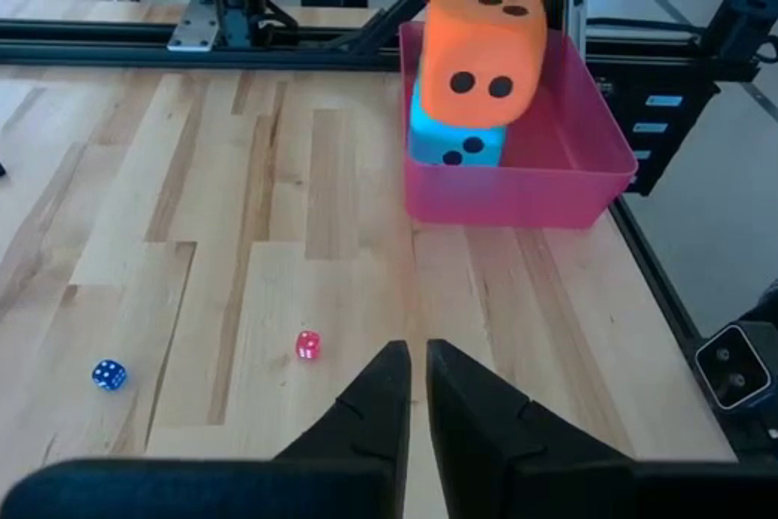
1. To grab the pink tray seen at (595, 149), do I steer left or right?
Right, that's it.
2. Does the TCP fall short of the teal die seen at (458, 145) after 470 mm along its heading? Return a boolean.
False
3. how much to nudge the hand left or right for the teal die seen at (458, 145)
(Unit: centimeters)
That's 5.8 cm to the right.
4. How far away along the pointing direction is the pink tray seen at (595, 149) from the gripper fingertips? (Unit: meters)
Approx. 0.355 m.
